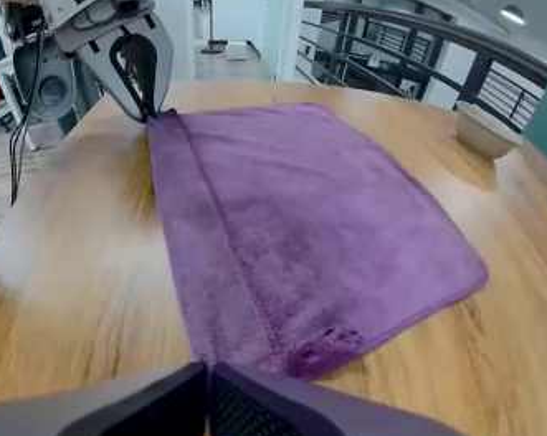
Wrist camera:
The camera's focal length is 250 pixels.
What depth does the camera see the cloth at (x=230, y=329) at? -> 12.4 centimeters.
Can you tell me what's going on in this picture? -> A robot gripper is holding the corner of a purple cloth laid out on a wooden table, with a second gripper at the bottom edge of the view.
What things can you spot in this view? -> Purple cloth, wooden table, robot grippers, pale bowl, dark railing
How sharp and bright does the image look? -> Brightly lit, but a bit soft and blurry
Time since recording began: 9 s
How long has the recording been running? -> 9 seconds
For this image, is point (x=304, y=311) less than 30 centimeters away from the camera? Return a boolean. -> True
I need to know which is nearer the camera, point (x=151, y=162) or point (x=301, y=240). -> Point (x=301, y=240).
